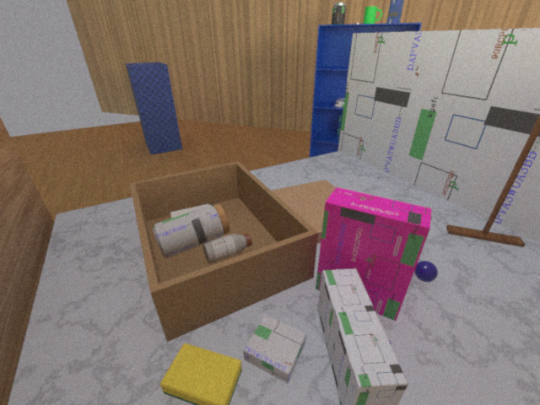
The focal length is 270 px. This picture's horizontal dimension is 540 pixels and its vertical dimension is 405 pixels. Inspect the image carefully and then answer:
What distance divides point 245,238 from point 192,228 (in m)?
0.130

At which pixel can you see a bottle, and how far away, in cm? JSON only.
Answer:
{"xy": [226, 247], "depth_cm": 59.5}

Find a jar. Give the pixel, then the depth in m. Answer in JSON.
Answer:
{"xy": [191, 229], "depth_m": 0.547}

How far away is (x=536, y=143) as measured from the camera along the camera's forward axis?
24.59 inches

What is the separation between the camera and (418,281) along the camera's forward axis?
1.848 feet

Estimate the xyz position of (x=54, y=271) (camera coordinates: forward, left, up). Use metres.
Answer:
(0.596, 0.474, -0.151)

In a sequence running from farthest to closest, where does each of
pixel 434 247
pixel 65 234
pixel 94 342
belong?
pixel 65 234, pixel 434 247, pixel 94 342

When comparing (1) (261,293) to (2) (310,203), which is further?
(2) (310,203)

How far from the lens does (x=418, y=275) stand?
0.550 meters

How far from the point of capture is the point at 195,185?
0.771 m

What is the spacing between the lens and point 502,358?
0.427 metres

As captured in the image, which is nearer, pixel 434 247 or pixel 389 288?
pixel 389 288

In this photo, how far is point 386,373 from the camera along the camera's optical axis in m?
0.313

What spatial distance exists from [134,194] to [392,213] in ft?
1.838

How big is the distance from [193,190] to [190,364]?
47.9 centimetres

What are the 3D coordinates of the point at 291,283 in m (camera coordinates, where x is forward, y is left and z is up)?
(0.546, -0.043, -0.164)

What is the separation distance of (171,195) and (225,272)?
15.36 inches

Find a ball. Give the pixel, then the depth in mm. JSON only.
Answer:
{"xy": [426, 271], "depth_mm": 540}

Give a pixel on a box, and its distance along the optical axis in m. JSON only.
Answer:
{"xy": [275, 348], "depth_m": 0.417}

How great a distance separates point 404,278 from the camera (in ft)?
1.423

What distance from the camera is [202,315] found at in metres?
0.466
